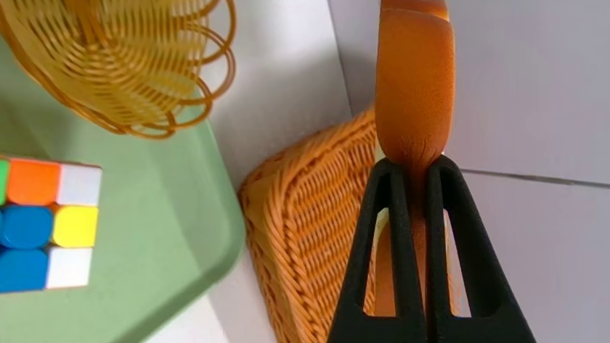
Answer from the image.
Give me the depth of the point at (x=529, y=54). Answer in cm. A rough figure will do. Roughly 32 centimetres
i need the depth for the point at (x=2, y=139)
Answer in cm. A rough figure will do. Roughly 25 centimetres
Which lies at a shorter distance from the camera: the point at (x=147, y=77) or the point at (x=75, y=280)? The point at (x=75, y=280)
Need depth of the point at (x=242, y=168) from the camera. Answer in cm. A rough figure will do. Roughly 37 centimetres
